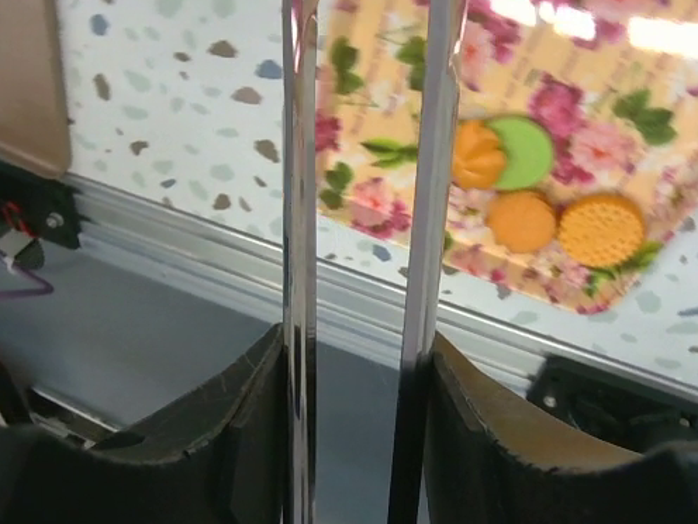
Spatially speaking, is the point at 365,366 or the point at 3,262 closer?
the point at 365,366

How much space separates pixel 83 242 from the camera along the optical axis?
1.673 feet

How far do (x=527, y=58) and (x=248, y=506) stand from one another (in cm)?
26.2

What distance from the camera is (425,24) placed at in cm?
28.4

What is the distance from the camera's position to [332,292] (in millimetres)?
441

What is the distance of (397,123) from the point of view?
0.33 m

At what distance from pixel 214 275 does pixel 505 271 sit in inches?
9.68

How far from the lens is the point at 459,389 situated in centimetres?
9.6

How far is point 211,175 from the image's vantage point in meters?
0.41

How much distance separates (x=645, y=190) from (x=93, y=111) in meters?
0.37

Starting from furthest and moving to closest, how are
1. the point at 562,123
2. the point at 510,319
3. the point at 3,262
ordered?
the point at 3,262 > the point at 510,319 > the point at 562,123

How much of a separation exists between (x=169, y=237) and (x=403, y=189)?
21.6 cm

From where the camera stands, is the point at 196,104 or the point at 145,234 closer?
the point at 196,104

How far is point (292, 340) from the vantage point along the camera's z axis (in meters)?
0.12

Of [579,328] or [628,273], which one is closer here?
[628,273]

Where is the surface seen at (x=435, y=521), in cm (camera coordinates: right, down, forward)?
(1.7, 5.2, 10.9)

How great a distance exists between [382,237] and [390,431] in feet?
0.81

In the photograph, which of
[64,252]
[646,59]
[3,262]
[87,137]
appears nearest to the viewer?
[646,59]

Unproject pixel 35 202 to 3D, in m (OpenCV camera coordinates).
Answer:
(-0.272, -0.052, 0.483)

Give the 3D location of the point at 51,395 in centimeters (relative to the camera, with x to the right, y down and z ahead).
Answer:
(-39.9, 17.8, 74.2)

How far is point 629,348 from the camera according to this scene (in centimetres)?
37.9

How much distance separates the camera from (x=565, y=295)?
356 millimetres

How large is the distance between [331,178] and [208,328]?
230mm
